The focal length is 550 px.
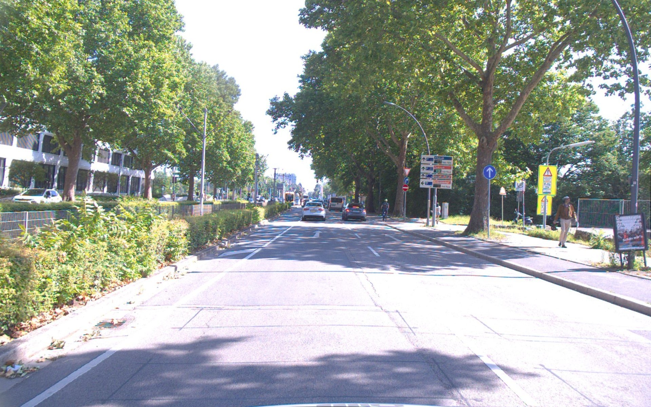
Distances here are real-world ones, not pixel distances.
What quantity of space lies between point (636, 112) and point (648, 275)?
13.2 feet

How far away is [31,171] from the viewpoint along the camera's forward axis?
56.1 meters

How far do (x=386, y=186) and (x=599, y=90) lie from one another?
54.9m

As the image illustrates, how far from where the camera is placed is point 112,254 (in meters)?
9.02

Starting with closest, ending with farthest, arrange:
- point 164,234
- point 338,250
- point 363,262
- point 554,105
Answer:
point 164,234
point 363,262
point 338,250
point 554,105

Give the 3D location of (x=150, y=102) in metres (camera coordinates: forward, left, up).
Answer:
(48.57, 16.05, 8.29)

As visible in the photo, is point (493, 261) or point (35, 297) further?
point (493, 261)

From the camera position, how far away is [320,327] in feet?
23.1

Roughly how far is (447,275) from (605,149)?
5172 centimetres

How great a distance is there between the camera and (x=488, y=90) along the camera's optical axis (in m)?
26.5

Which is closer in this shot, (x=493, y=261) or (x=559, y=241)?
(x=493, y=261)

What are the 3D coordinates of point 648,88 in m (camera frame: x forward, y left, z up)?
(17.79, -10.33, 3.45)

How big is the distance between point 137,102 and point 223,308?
4320cm

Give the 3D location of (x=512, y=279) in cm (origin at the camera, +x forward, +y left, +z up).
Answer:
(1329, -441, -183)

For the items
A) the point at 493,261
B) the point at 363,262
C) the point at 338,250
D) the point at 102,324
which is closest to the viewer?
the point at 102,324

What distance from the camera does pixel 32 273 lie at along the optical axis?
6001 millimetres

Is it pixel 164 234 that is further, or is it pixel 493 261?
pixel 493 261

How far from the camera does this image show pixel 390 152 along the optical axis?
61168 millimetres

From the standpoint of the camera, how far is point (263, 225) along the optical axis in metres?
34.6

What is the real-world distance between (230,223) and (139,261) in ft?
37.3

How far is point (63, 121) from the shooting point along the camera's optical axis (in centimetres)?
4275

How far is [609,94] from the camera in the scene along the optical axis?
17573 mm

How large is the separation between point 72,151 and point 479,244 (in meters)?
42.7
